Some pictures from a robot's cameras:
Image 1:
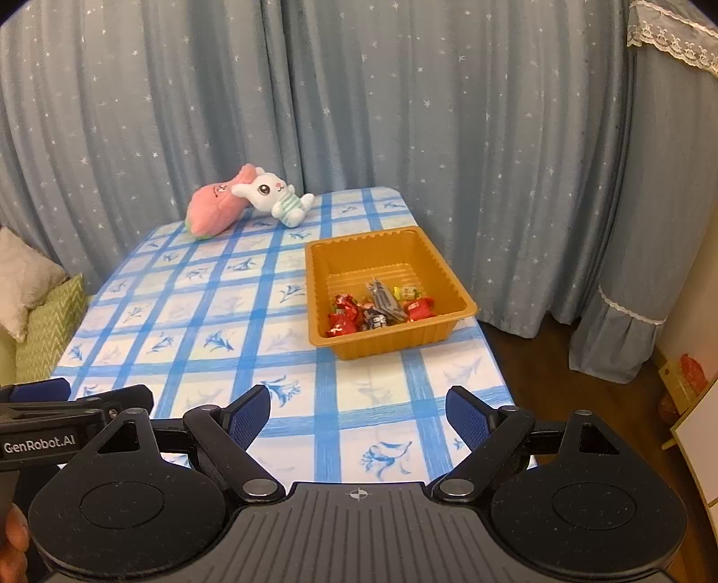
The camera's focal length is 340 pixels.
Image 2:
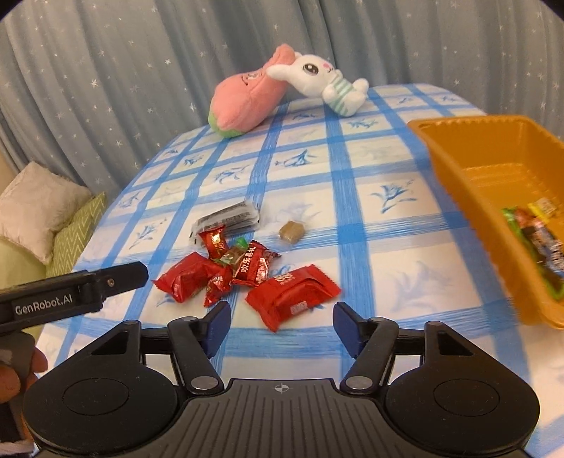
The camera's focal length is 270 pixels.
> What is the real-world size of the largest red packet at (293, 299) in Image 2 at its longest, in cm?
6.4
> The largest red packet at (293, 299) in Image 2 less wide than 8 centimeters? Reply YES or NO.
YES.
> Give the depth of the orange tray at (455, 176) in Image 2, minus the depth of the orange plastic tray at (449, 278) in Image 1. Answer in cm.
-28.7
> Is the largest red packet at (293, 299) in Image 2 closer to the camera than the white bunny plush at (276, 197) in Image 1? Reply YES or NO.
YES.
